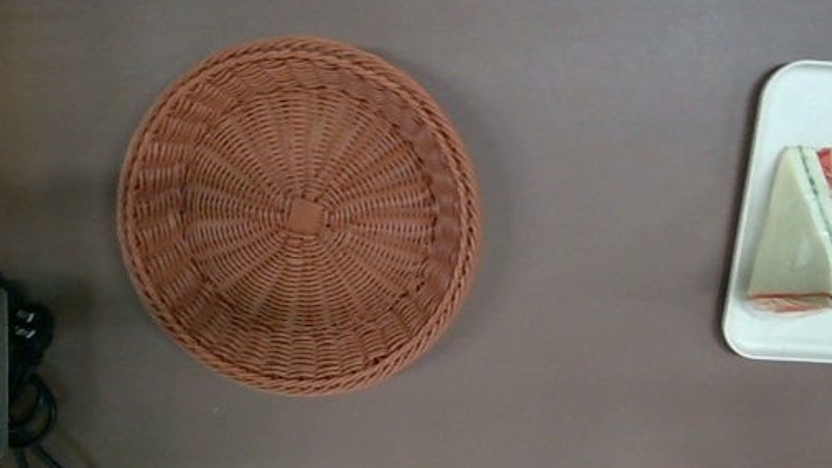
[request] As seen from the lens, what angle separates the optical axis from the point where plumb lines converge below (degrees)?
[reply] 13
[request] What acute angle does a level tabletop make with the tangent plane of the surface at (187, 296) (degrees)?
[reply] 55
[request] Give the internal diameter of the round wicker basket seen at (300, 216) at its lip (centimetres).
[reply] 27.4
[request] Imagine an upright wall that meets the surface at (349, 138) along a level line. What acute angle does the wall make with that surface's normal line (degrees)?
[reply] 2
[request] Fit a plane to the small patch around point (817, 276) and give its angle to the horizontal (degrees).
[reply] 87
